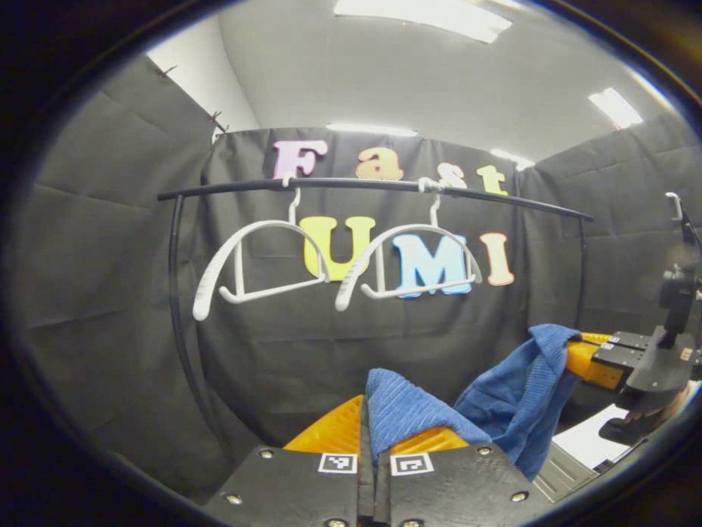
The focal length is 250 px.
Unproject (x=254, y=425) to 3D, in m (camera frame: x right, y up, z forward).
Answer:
(-0.466, -0.826, 0.798)

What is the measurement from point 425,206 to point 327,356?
2.709 ft

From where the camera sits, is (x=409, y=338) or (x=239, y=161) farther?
(x=239, y=161)

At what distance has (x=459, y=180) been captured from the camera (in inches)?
44.11

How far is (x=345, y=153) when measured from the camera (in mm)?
1133

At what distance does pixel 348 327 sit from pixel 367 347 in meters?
0.117

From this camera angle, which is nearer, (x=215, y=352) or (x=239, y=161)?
(x=215, y=352)

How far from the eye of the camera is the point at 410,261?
3.090 feet

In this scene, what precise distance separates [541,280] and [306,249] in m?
1.068

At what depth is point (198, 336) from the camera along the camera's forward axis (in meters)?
0.840

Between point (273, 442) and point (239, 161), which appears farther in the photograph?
point (239, 161)

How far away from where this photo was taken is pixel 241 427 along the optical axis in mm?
782

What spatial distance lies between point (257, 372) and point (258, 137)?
1.311m

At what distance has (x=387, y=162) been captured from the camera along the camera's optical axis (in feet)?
3.767

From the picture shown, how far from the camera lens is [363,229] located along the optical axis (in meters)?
1.014

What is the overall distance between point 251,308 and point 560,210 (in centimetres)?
102.9

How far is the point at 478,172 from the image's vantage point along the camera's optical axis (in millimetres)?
1032

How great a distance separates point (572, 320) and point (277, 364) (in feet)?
4.549

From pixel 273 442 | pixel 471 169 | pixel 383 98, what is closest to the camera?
pixel 273 442

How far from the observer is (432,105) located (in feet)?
6.230

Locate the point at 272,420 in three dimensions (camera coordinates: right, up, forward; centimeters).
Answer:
(-37.1, -77.4, 81.0)

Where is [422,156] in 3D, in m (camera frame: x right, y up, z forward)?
(0.381, 0.674, 1.164)

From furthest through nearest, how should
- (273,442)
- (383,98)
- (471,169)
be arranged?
(383,98) > (471,169) > (273,442)
